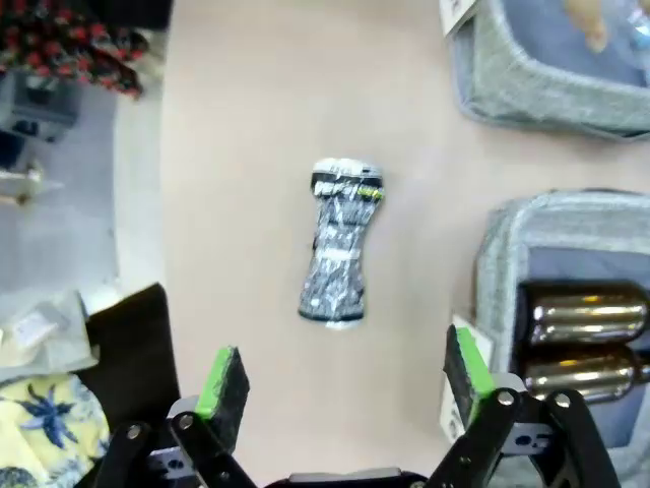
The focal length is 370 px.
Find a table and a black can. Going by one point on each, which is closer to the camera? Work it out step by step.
Table: pixel (255, 153), depth ~ 33.7 cm
Black can: pixel (342, 243), depth ~ 28.0 cm
Compare the depths: 28.0 < 33.7
Closer to the camera: black can
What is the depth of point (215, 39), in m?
0.339
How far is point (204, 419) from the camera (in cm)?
9.6
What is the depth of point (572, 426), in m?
0.075
